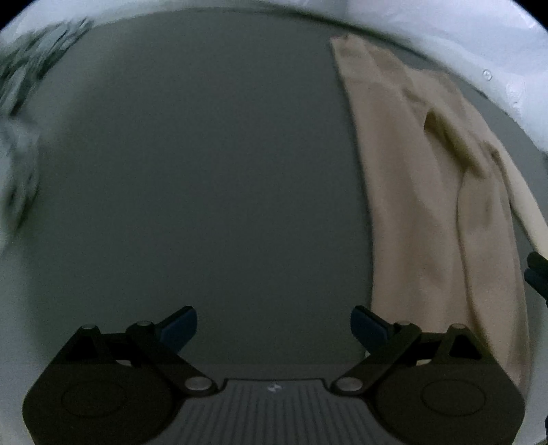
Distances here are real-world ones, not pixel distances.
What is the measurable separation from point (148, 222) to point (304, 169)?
0.16 m

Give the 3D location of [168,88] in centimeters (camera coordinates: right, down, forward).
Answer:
(-13.8, -21.6, 27.3)

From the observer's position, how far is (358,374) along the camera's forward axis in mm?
63

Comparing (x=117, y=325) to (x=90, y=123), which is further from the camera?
(x=90, y=123)

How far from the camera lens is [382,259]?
8.84 inches

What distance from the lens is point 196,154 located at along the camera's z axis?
0.24 m

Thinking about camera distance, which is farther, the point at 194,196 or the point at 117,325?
the point at 194,196

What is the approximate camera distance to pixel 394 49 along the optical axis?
344 millimetres

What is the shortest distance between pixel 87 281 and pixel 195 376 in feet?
0.67

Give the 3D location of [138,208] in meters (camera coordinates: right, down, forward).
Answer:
(-0.128, -0.040, 0.222)

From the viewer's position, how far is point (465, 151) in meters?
0.28

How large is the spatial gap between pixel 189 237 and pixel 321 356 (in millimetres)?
154

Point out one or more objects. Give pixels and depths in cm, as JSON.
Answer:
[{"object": "grey table", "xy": [205, 170], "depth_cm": 23.9}, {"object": "cream long-sleeved garment", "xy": [414, 191], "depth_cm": 24.5}]

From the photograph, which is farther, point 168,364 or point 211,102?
point 211,102

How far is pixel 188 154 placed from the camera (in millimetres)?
243

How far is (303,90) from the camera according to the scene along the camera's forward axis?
29.0 cm

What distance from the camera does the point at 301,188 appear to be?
0.24 metres

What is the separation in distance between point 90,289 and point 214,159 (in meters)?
0.18
